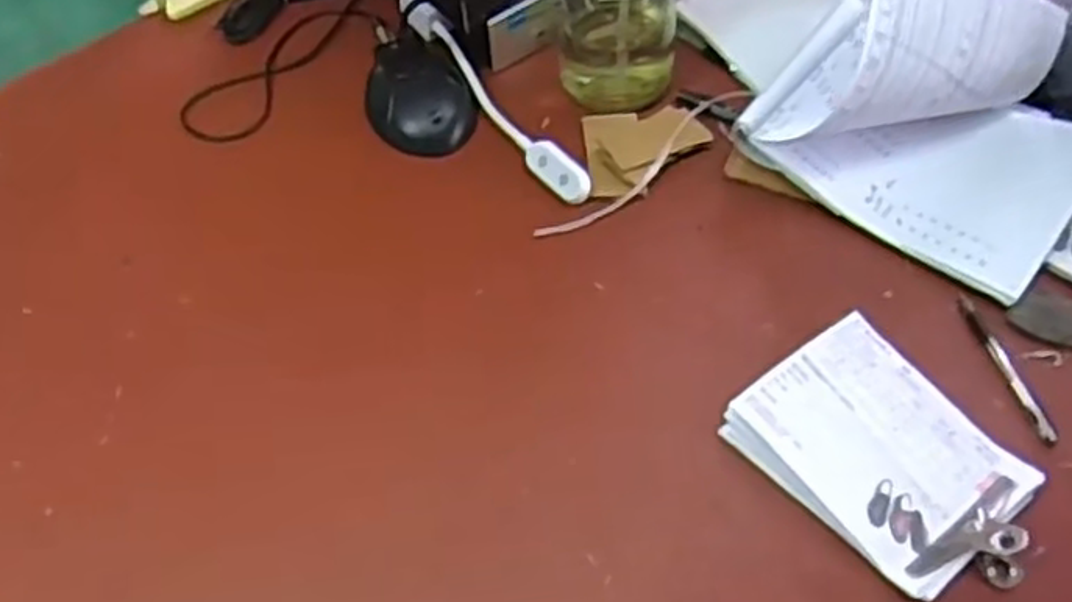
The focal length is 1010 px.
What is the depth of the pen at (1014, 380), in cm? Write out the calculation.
Edge pixels: (960, 297), (1055, 444)
True span across the line of sight: about 15.0 cm
Span in the image = sqrt((1055 - 960)^2 + (444 - 297)^2) = 175 px
Distance from the camera = focal length * true span / span in the image = 1010 * 15.0 / 175 = 86.6 cm
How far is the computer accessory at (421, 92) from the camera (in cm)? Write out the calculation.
Edge pixels: (407, 28), (407, 155)
True span across the line of sight: about 12.9 cm
Span in the image = 155 - 28 = 127 px
Distance from the camera = focal length * true span / span in the image = 1010 * 12.9 / 127 = 102.6 cm
